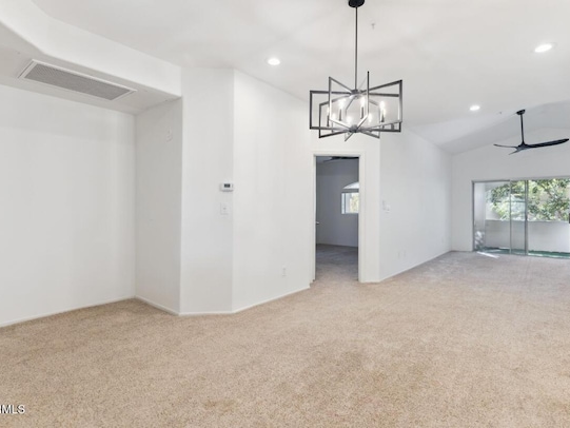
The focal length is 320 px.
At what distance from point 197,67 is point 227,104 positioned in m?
0.50

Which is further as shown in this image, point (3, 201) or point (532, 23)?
point (3, 201)

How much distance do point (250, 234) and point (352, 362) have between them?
1884 millimetres

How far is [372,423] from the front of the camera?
178 cm

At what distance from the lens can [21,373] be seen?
7.69 ft

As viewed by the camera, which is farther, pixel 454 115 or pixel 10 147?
pixel 454 115

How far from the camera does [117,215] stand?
13.6 feet

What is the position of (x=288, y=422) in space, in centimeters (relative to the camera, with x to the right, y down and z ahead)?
(2, 116, 180)

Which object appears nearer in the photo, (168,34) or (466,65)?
(168,34)

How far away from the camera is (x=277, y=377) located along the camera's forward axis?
2.27 m

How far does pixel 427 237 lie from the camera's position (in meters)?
7.29

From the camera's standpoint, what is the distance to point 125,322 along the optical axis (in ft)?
11.1

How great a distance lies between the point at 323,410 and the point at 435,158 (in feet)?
24.0

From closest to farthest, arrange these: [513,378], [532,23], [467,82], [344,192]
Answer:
[513,378]
[532,23]
[467,82]
[344,192]

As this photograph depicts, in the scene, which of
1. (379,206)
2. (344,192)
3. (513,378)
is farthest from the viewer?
(344,192)

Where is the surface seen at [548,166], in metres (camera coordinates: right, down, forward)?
(6.37, -1.16, 7.66)

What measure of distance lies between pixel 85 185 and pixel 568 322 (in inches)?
220

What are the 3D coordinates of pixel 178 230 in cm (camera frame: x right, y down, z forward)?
(-118, 18, 359)

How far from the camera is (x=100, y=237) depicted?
4.02m

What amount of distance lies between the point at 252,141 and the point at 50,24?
2.06m

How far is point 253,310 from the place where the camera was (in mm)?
3738

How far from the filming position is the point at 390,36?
2.89 m

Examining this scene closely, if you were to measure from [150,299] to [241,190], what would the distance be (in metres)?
1.81
